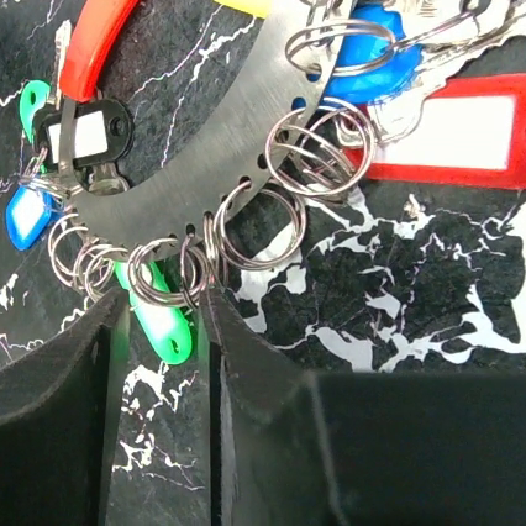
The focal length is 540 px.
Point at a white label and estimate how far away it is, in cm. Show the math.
Pixel: (462, 136)
Edge pixels: (443, 167), (447, 98)
Size in pixels = √((447 - 443)² + (167 - 98)²) = 69 px
True size ≈ 1.4 cm
Distance from the camera = focal length · true size / size in pixels = 540 · 1.4 / 69 = 11.0 cm
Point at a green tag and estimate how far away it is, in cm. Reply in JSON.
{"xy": [163, 322], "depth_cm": 18.0}
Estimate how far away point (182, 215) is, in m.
0.163
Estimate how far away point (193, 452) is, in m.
0.187
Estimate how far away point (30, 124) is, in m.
0.219
